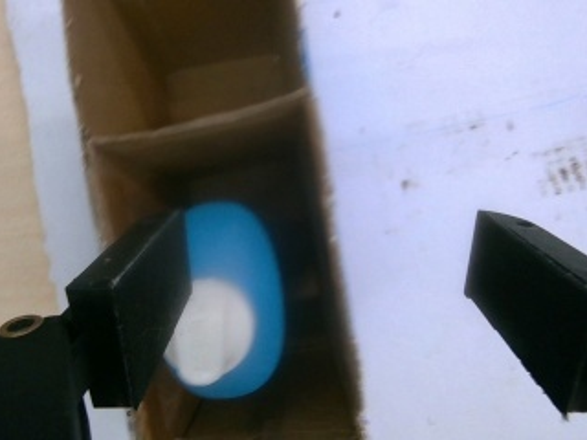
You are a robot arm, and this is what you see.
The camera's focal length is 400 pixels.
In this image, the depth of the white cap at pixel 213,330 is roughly five inches.
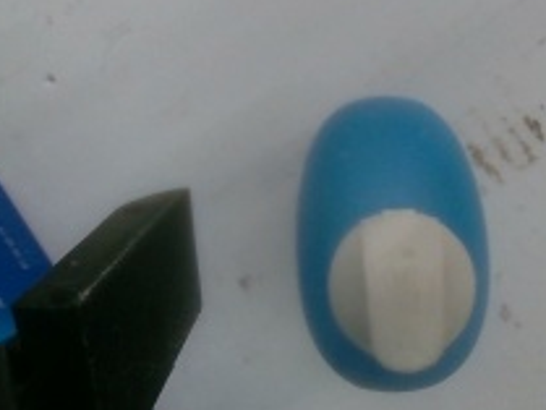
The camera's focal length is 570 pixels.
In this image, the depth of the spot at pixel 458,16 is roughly twelve inches.
